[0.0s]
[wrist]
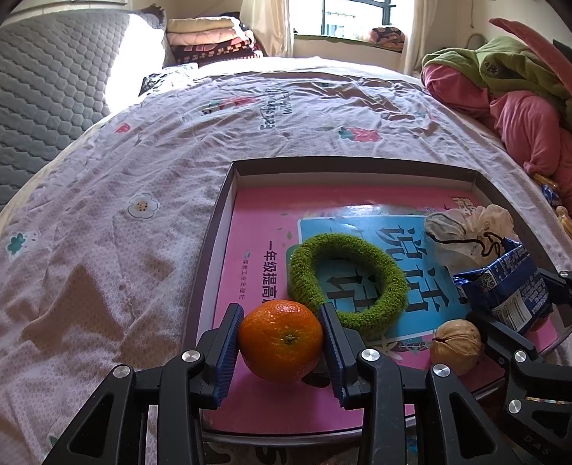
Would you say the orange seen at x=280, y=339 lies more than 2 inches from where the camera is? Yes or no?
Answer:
yes
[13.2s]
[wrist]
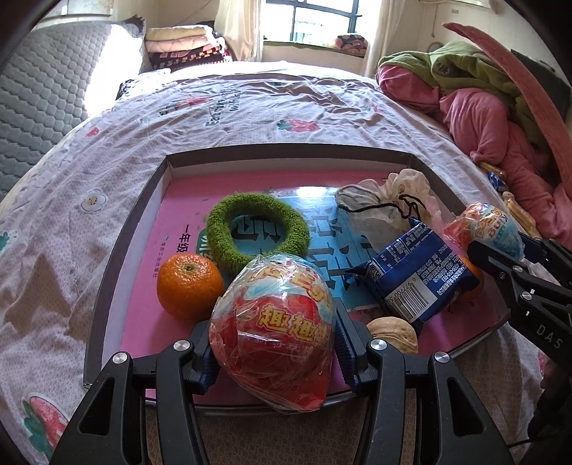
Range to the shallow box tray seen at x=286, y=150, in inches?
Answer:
around 9 inches
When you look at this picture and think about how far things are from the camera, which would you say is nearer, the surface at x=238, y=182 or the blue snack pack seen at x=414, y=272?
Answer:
the blue snack pack seen at x=414, y=272
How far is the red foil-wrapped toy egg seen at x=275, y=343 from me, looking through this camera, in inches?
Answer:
around 3 inches
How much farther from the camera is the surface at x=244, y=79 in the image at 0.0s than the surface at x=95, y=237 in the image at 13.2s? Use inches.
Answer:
18 inches
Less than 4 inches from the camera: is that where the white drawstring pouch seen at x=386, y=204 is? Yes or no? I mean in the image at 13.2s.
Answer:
no
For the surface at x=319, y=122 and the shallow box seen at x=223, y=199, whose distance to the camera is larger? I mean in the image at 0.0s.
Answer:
the surface at x=319, y=122
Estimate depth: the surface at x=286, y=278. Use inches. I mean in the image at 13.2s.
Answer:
around 3 inches
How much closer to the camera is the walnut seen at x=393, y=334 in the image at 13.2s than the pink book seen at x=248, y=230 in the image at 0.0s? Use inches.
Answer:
4 inches
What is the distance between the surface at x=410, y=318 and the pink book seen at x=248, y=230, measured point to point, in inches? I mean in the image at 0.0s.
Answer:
around 5 inches
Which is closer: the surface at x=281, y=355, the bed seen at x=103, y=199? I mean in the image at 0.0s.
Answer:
the surface at x=281, y=355
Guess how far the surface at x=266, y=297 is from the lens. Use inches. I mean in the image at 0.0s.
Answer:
around 6 inches
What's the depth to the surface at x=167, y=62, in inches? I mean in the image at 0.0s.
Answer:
around 43 inches
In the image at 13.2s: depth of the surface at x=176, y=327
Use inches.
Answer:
around 5 inches
